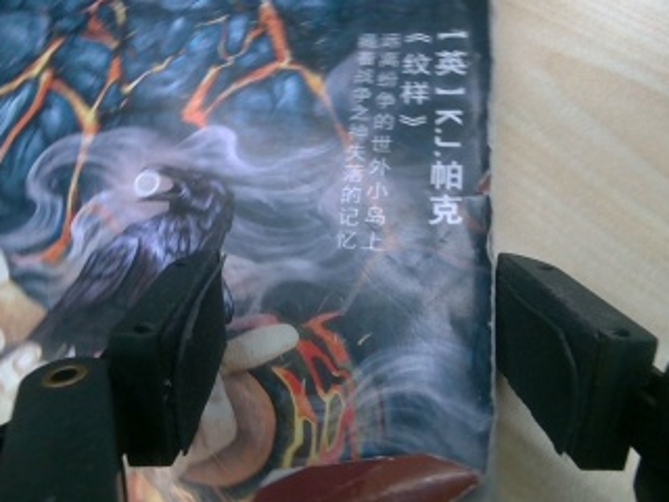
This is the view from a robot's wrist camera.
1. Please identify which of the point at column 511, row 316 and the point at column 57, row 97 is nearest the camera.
the point at column 511, row 316
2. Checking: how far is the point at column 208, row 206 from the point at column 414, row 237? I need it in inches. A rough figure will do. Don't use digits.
two inches
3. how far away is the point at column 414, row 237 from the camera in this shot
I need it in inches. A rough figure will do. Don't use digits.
four inches
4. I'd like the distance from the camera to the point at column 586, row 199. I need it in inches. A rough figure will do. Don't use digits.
five inches
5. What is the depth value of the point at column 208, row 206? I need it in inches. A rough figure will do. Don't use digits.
five inches
